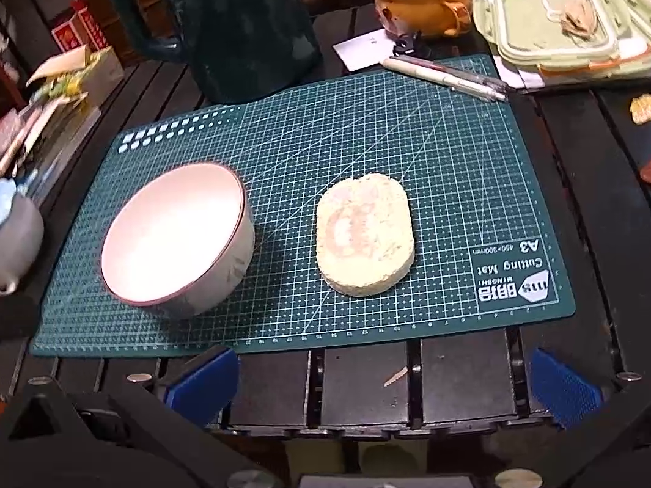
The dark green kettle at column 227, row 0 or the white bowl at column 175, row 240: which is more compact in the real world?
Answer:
the white bowl
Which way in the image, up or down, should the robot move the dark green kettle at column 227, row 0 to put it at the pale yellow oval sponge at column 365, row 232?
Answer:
down
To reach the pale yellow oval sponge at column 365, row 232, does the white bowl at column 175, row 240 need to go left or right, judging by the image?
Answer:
right
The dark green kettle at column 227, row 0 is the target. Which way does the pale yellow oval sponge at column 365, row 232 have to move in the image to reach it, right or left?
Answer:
left
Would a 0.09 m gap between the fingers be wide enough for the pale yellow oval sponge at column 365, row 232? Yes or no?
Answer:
yes
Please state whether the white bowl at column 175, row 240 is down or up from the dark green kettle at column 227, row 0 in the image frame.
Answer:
down
